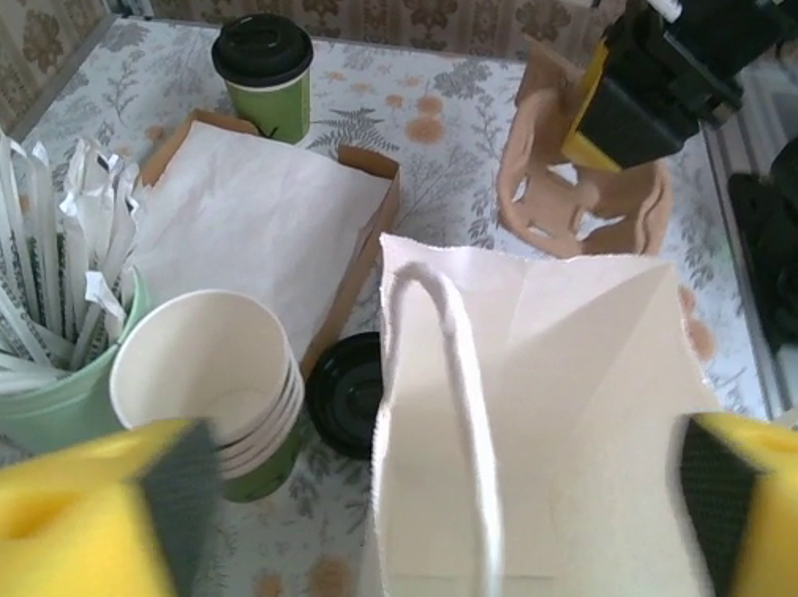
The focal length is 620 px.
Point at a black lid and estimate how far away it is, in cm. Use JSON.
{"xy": [259, 51], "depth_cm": 53.3}
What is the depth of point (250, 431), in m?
0.306
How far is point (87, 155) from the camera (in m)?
0.306
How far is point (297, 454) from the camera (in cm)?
43.3
